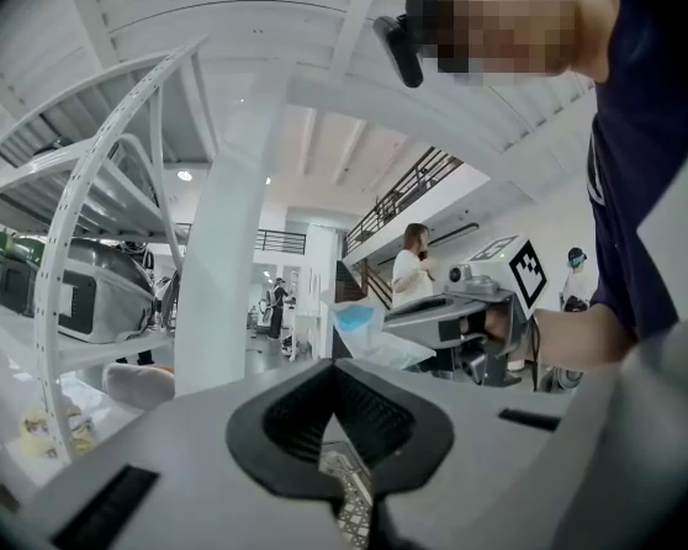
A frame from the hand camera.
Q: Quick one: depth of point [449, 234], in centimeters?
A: Point [449, 234] is at a depth of 329 cm.
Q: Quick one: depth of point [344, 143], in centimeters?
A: Point [344, 143] is at a depth of 449 cm.
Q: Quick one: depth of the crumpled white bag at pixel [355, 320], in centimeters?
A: The crumpled white bag at pixel [355, 320] is at a depth of 15 cm.
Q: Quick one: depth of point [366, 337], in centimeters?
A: Point [366, 337] is at a depth of 15 cm.
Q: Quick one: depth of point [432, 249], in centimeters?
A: Point [432, 249] is at a depth of 407 cm.
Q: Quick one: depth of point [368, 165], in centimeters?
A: Point [368, 165] is at a depth of 520 cm.
